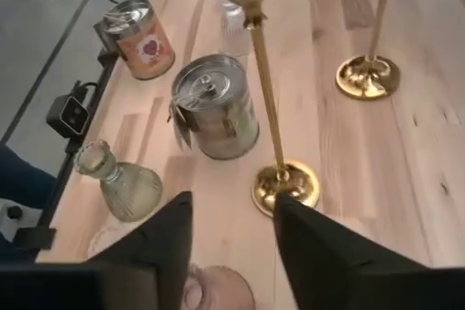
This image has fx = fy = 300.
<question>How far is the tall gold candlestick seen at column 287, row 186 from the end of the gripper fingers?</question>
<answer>201 mm</answer>
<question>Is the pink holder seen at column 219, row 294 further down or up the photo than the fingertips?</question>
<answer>down</answer>
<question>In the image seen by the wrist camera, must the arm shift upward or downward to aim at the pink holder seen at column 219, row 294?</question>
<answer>down</answer>
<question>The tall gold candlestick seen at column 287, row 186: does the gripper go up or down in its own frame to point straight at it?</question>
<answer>down</answer>
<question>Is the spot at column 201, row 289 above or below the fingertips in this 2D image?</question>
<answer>below</answer>
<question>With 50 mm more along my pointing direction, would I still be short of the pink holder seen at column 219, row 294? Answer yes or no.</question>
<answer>yes</answer>
